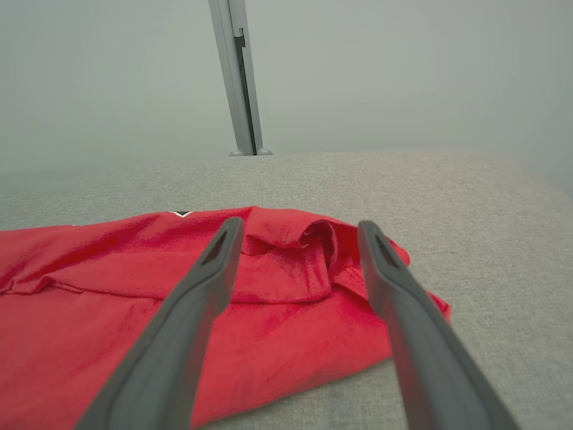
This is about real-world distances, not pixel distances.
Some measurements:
Distance, point (184, 346) to point (397, 329)?
Answer: 5.0 centimetres
Length of the straight line joining point (430, 79) and point (347, 320)?
Answer: 60.1 centimetres
Tell me: point (337, 223) or point (405, 180), which is nearer the camera?
Answer: Point (337, 223)
Looking at this photo, what's the depth of point (184, 346)?
Answer: 6.5 centimetres
What's the depth to point (286, 359)?
Answer: 16.2 centimetres
How far from point (337, 223) is point (405, 180)?
Answer: 18.4 centimetres
In this image, is point (430, 79) over 100 centimetres away from the camera? True or false?
Answer: False
